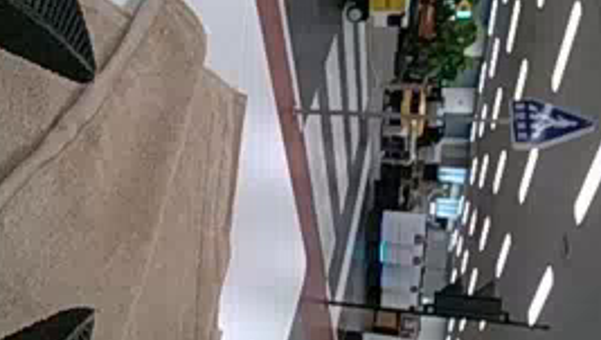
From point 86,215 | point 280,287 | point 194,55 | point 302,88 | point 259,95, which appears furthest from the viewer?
point 302,88

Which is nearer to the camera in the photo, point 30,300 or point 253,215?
point 30,300

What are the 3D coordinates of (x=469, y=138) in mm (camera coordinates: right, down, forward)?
(2863, -528, 8421)

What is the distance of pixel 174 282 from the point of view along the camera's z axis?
432 mm

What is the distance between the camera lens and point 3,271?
25.9 centimetres

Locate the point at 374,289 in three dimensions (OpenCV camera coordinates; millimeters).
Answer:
(1174, 1903, 7713)

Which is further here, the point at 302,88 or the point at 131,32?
the point at 302,88

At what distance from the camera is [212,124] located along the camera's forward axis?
47.3 centimetres

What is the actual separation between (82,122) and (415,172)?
326.42 inches

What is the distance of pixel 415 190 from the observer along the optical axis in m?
8.35

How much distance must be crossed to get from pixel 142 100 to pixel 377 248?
25.318 ft

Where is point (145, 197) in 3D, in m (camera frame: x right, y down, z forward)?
(-0.118, 0.021, 0.366)

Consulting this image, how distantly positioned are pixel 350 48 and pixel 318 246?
2.37 metres

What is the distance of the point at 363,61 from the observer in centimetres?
652.4

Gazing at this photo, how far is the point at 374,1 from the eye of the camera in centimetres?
524.9

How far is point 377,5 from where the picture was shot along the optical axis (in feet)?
17.28

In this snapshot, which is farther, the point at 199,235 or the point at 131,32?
the point at 199,235

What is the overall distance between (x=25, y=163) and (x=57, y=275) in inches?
3.02

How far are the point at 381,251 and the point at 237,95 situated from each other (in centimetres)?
738.4

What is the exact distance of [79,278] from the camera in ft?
1.03

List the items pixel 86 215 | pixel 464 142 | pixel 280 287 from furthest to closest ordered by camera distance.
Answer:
pixel 464 142, pixel 280 287, pixel 86 215

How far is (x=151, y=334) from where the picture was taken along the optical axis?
41.1 cm

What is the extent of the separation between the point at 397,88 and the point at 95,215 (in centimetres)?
818.6
